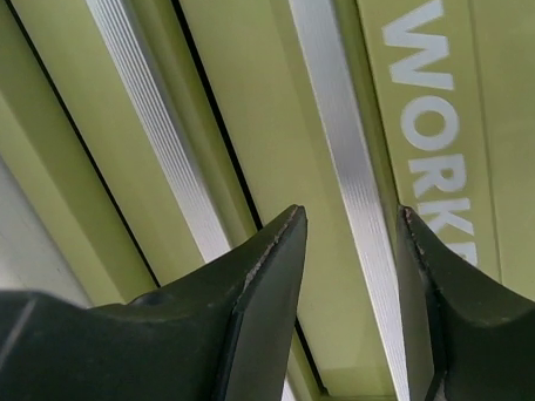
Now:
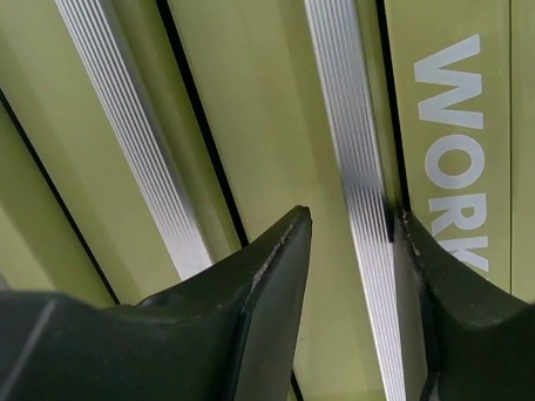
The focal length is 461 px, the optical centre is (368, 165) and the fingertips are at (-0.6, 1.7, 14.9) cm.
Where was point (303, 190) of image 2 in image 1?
[299, 163]
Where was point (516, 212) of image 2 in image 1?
[494, 175]
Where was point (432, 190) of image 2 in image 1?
[411, 151]
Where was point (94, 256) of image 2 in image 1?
[129, 225]
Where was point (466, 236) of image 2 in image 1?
[448, 198]
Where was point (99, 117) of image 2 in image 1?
[122, 91]
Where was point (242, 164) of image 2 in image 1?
[245, 134]
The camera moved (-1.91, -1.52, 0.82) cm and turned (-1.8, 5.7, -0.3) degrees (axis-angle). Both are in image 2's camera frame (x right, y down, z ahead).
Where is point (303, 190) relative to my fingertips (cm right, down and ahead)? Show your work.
In image 1: (299, 163)
Lens distortion: small
Corrected for the turn = (299, 163) rotated by (1.8, -5.7, 0.3) degrees = (251, 148)
Parallax in x = 251 − 303 = -52 px
Pixels from centre = 251 − 368 = -117 px
Depth = (focal length × move right − pixels from centre × move ahead) / parallax = (461 × (-1.91) − (-117) × 0.82) / (-52) = (-880.51 − (-95.94)) / (-52) = -784.57 / (-52) = 15.1 cm
Right of the camera = (x − centre x) × depth / focal length = (303 − 368) × 15.1 / 461 = -2.1 cm
Down from the camera = (y − centre y) × depth / focal length = (190 − 165) × 15.1 / 461 = 0.8 cm
From the fingertips = (right, down, depth) − fingertips = (-2.1, 0.8, 15.1) − (-0.6, 1.7, 14.9) = (-1.5, -0.9, 0.2) cm
Would closing now pinch that exact spot? maybe
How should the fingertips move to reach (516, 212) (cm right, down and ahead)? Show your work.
In image 1: (494, 175)
Lens distortion: small
Corrected for the turn = (494, 175) rotated by (1.8, -5.7, 0.3) degrees = (446, 161)
Parallax in x = 446 − 516 = -70 px
Pixels from centre = 446 − 368 = 78 px
Depth = (focal length × move right − pixels from centre × move ahead) / parallax = (461 × (-1.91) − 78 × 0.82) / (-70) = (-880.51 − 63.96) / (-70) = -944.47 / (-70) = 13.5 cm
Right of the camera = (x − centre x) × depth / focal length = (516 − 368) × 13.5 / 461 = 4.3 cm
Down from the camera = (y − centre y) × depth / focal length = (212 − 165) × 13.5 / 461 = 1.4 cm
From the fingertips = (right, down, depth) − fingertips = (4.3, 1.4, 13.5) − (-0.6, 1.7, 14.9) = (4.9, -0.3, -1.4) cm
Would closing now pinch that exact spot? maybe
